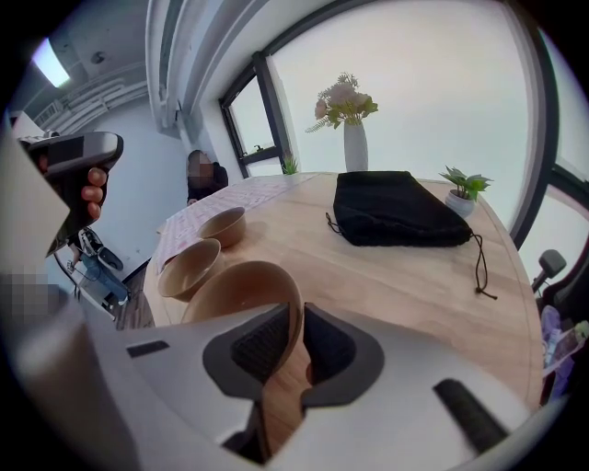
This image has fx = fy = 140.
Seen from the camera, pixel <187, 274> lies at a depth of 20.1 centimeters.
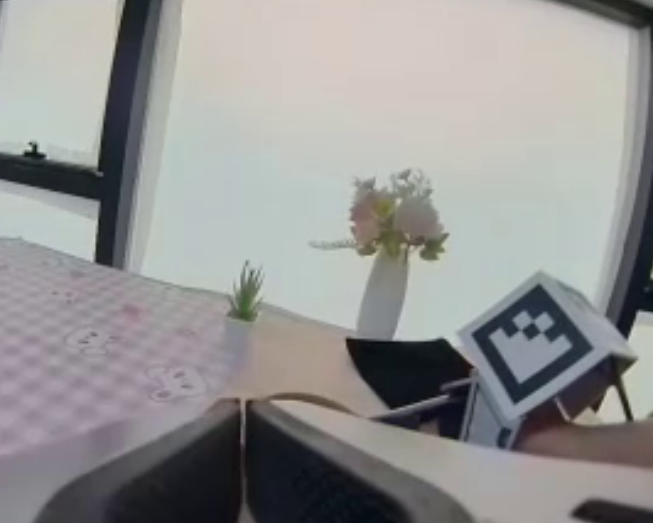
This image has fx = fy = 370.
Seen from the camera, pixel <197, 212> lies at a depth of 116.5 centimeters.
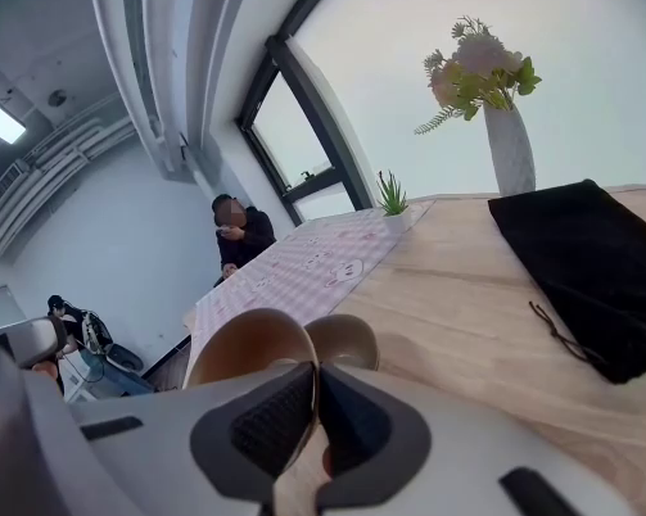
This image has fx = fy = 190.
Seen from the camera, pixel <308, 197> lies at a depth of 162.4 centimeters.
